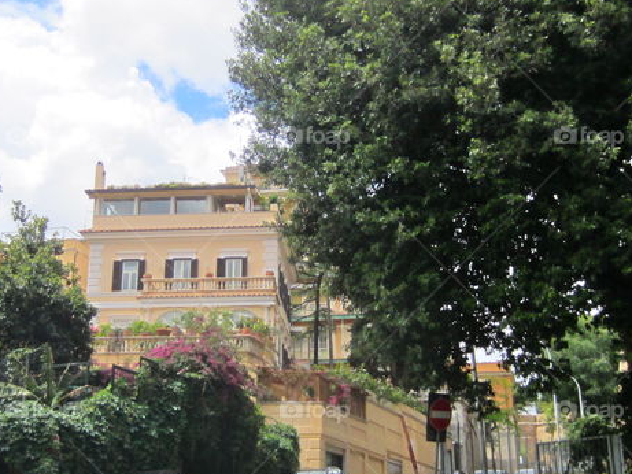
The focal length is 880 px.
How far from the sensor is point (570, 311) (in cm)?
1159

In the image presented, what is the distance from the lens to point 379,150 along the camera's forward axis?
39.3 ft

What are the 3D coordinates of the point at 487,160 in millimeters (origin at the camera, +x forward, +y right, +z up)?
(11082, 2144, 956)

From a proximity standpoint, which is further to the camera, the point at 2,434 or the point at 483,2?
the point at 2,434

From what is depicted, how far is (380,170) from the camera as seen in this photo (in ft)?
39.5

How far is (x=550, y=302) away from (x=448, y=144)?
2.55 meters

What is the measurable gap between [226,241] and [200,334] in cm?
1775

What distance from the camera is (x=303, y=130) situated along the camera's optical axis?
13.4 meters

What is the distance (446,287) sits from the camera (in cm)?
1232

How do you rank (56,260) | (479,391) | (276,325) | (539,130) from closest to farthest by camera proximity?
(539,130) < (479,391) < (56,260) < (276,325)

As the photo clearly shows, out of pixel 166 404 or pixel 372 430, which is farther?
pixel 372 430

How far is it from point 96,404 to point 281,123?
400 inches

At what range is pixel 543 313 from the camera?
11.1 meters

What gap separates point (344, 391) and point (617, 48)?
28429 millimetres

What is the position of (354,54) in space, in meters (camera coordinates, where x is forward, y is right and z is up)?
(13.27, 0.58, 2.77)

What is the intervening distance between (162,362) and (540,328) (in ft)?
48.4

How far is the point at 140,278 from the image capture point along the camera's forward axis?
1709 inches

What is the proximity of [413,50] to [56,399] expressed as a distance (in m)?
13.7

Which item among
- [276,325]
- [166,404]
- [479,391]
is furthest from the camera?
[276,325]

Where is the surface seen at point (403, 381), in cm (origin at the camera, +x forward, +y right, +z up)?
(1411, 139, -230)

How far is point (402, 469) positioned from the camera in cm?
4801

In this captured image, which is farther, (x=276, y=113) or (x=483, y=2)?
(x=276, y=113)

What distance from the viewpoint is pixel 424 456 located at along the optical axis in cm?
5274
